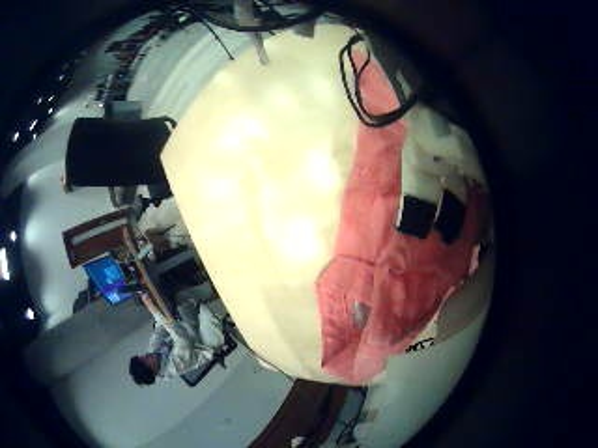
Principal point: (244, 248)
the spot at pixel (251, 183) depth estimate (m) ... 0.19
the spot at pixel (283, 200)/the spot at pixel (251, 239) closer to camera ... spot at pixel (283, 200)
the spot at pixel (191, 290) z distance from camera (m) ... 1.26
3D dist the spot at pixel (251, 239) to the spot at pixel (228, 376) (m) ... 2.11
